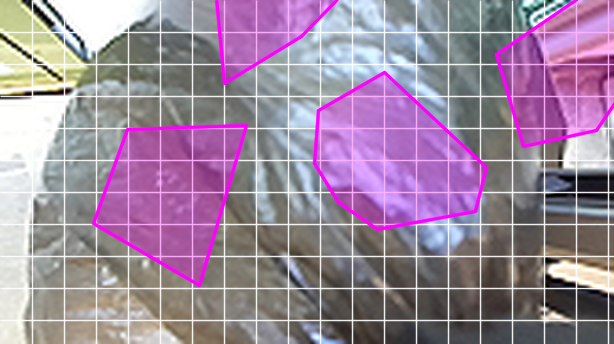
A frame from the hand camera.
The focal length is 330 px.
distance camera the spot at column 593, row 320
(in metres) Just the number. 0.14
